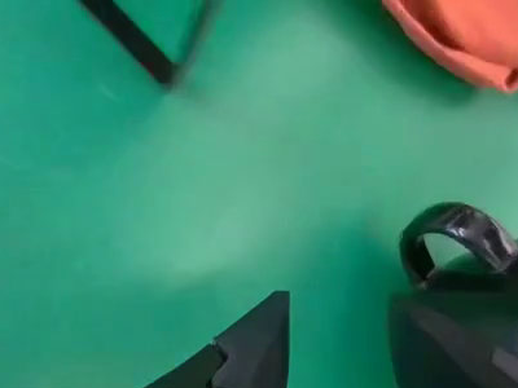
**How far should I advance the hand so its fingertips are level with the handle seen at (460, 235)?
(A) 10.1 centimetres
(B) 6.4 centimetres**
B

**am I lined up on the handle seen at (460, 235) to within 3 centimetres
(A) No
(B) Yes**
A

